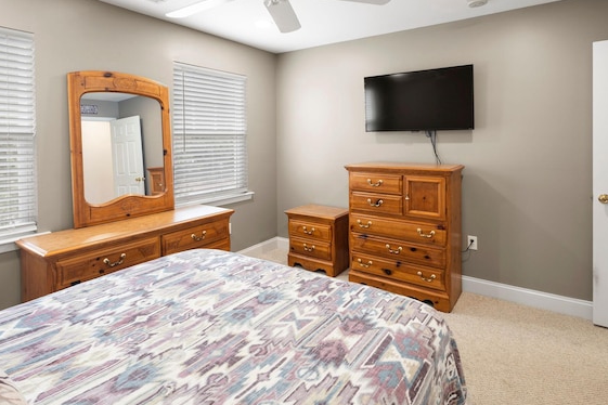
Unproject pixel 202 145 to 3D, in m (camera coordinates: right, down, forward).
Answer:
(-1.06, -0.59, 3.94)

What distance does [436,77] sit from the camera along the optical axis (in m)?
3.44

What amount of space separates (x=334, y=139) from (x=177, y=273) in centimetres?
279

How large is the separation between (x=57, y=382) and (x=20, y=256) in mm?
1896

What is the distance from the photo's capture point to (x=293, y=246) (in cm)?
416

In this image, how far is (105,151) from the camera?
2943mm

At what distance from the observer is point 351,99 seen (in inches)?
163

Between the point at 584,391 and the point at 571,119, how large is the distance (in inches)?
78.1

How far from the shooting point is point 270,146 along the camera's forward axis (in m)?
4.76

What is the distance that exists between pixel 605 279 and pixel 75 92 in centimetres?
411

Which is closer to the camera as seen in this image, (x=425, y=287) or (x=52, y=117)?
(x=52, y=117)

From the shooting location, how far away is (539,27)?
3.07 m

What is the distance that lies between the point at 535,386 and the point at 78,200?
10.7 feet

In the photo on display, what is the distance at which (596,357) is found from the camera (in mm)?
2457

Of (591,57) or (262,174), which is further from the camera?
(262,174)

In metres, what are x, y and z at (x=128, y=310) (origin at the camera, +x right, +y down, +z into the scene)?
(-0.72, 0.44, 1.53)

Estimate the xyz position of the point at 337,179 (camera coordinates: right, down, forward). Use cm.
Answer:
(39, -27, 436)

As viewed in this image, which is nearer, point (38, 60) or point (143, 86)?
point (38, 60)

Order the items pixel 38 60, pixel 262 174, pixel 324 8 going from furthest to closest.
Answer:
pixel 262 174 → pixel 324 8 → pixel 38 60

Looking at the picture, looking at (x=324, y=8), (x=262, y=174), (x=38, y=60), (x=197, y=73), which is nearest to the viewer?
(x=38, y=60)

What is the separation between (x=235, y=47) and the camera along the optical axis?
414cm

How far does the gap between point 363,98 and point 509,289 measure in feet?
7.64

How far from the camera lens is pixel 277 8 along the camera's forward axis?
2.10m
